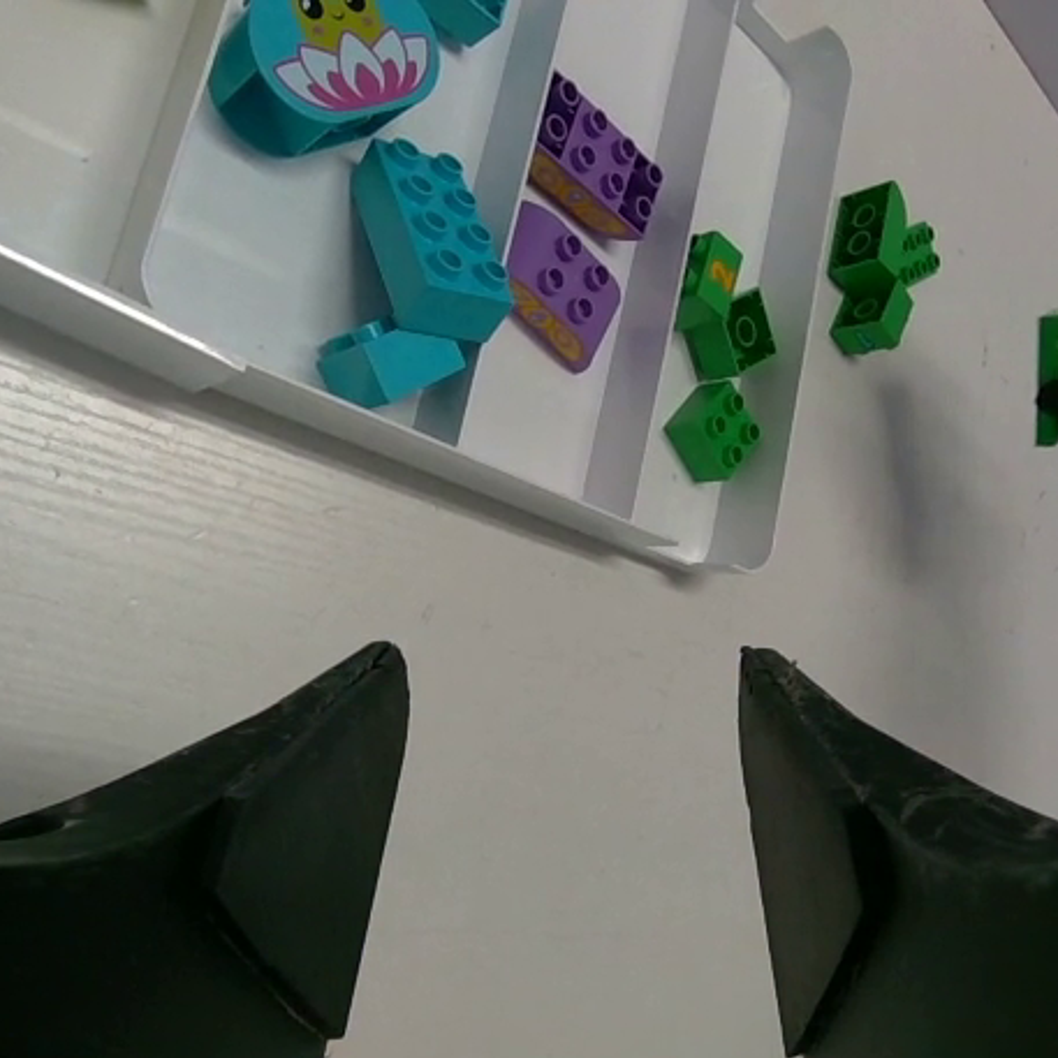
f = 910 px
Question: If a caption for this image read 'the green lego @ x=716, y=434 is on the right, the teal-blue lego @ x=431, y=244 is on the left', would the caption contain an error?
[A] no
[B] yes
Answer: [A]

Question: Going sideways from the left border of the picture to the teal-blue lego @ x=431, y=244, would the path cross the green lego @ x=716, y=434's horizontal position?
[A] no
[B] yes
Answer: [A]

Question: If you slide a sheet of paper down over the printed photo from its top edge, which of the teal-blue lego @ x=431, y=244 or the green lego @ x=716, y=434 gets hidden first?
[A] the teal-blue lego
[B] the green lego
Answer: [A]

